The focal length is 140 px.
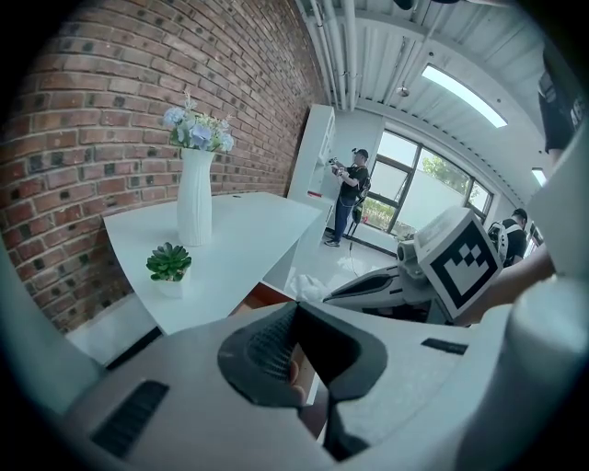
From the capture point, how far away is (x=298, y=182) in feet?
5.805

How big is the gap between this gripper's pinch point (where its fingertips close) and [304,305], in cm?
1.1

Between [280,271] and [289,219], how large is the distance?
1.841ft

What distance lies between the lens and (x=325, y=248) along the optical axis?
2385 mm

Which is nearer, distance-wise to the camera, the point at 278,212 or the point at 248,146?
the point at 278,212

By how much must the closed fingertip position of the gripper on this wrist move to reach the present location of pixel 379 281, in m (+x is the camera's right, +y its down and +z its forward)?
(0.102, 0.009, 0.052)

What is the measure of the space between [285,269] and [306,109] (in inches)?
77.60

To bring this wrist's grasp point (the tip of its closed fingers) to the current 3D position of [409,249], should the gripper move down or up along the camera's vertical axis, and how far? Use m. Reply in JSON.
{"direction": "up", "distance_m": 0.036}

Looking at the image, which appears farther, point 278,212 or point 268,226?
point 278,212

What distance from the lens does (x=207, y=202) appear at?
31.1 centimetres

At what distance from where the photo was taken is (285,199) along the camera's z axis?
1.261m

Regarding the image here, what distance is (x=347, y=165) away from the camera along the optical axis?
104.00 inches

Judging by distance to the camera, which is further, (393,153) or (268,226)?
(393,153)

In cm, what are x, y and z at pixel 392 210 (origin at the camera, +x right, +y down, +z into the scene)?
(220.9, -55.5, 279.3)

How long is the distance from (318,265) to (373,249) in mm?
1793

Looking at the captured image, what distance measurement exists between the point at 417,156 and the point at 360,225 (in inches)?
83.68

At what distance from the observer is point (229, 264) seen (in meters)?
0.308

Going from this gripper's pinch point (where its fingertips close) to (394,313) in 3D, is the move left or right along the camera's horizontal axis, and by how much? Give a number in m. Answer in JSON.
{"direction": "right", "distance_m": 0.092}

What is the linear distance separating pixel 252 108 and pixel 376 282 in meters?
1.170

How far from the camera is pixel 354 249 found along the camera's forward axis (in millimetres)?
2675

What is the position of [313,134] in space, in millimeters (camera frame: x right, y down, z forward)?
(217, -1244, 1512)

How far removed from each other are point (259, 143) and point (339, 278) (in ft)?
5.686

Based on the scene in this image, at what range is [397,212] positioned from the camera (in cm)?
276.0

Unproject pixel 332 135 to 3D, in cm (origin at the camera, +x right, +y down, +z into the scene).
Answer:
(60.4, -162.6, 196.9)

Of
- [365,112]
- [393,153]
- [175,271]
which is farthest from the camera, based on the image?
[393,153]

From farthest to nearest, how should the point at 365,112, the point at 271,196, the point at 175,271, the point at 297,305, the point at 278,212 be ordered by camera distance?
the point at 365,112, the point at 271,196, the point at 278,212, the point at 175,271, the point at 297,305

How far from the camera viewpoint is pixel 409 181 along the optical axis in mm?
2497
